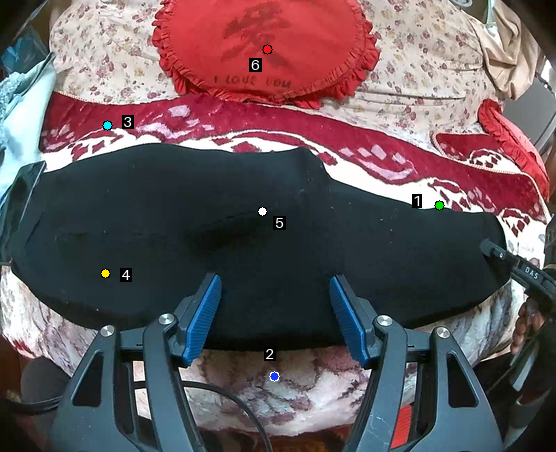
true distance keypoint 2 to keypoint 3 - 37 cm.
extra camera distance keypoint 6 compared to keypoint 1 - 4 cm.
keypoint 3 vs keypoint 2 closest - Keypoint 2.
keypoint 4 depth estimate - 11 cm.
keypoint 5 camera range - 14 cm.
